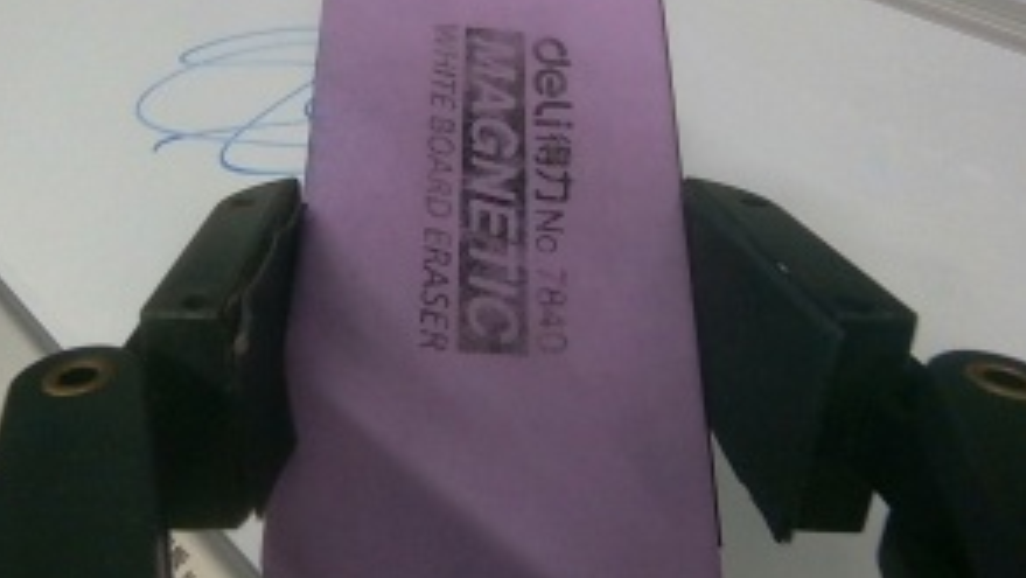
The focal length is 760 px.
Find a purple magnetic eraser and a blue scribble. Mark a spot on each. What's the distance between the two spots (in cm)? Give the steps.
Purple magnetic eraser: pixel (491, 492), depth ≈ 8.2 cm
Blue scribble: pixel (260, 64), depth ≈ 26.0 cm
Offset in the image plane ≈ 9.8 cm
Depth offset = 26.0 − 8.2 = 17.8 cm
Total distance = √(offset in the image plane² + depth offset²) = √(9.8² + 17.8²) = 20.3 cm
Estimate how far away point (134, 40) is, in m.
0.28
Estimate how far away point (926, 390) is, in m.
0.06
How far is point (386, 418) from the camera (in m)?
0.09
